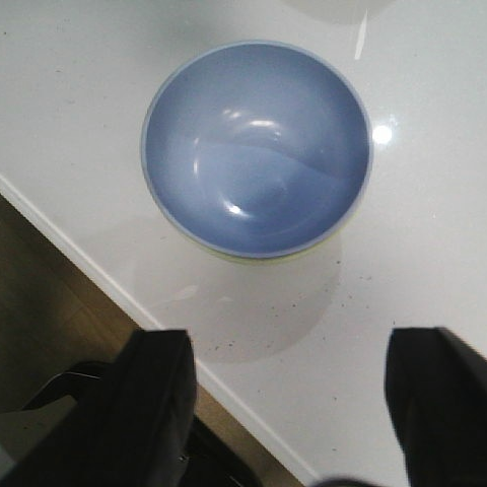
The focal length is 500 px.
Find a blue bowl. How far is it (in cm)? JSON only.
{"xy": [256, 141], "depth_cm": 34.6}
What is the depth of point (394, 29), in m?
0.404
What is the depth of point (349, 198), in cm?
29.6
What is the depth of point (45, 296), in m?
1.028
